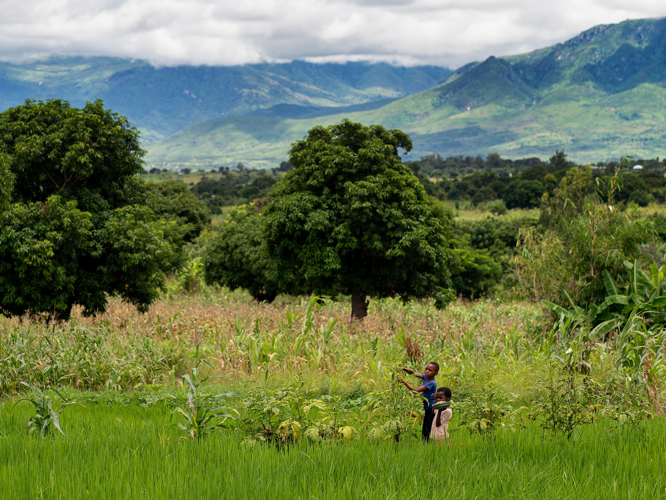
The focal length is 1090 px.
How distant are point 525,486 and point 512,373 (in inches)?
393

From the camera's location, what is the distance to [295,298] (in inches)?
2092

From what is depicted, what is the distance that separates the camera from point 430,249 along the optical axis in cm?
2913

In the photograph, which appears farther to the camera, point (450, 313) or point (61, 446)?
point (450, 313)

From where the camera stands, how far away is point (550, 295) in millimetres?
21399

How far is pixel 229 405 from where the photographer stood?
1437 cm

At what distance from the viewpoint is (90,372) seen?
1795 cm

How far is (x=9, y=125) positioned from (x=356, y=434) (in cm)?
2144

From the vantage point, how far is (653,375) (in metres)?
14.2

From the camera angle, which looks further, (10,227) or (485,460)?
(10,227)

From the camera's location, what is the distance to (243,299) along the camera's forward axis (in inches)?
2136

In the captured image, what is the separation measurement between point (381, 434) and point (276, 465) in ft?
4.46

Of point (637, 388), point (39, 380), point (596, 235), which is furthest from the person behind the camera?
point (596, 235)

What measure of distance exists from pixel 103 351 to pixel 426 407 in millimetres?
10005

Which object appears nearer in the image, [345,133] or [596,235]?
[596,235]

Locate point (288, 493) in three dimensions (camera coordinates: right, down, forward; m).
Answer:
(-0.31, 1.66, 7.42)

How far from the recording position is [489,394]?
406 inches

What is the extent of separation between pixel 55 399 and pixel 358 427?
5.03m

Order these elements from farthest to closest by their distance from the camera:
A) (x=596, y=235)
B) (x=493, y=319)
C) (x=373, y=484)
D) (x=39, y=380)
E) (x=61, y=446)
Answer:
1. (x=493, y=319)
2. (x=596, y=235)
3. (x=39, y=380)
4. (x=61, y=446)
5. (x=373, y=484)

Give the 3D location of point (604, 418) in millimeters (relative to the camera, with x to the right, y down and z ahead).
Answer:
(2830, 1758, 11377)

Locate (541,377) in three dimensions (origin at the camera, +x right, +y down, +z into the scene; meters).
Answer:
(2.88, 1.76, 15.08)

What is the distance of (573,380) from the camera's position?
11327 mm

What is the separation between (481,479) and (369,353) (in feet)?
38.7
